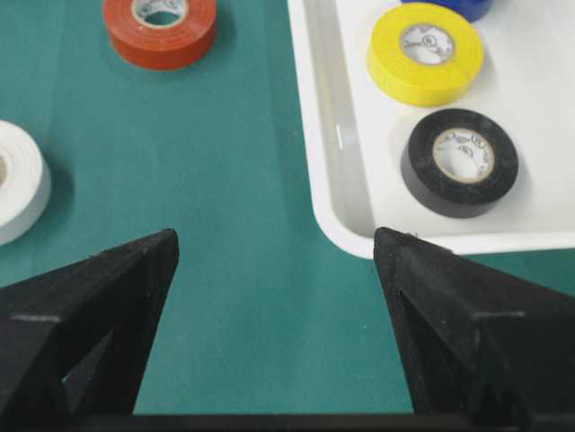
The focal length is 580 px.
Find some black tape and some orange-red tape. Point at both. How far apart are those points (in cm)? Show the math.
Black tape: at (460, 162), depth: about 35.8 cm
Orange-red tape: at (160, 31), depth: about 37.3 cm
Difference across the image: about 20.6 cm
Depth difference = 37.3 - 35.8 = 1.5 cm
Total distance = sqrt(difference across the image^2 + depth difference^2) = sqrt(20.6^2 + 1.5^2) = 20.7 cm
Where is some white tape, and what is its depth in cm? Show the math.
Location: (18, 193)
Edges: (26, 131), (26, 232)
Span in pixels = 232 - 131 = 101 px
Actual span: about 5.9 cm
Depth = focal length * actual span / span in pixels = 580 * 5.9 / 101 = 33.9 cm
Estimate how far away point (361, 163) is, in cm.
35.9
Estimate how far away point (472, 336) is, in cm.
9.2
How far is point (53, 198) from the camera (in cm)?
33.6
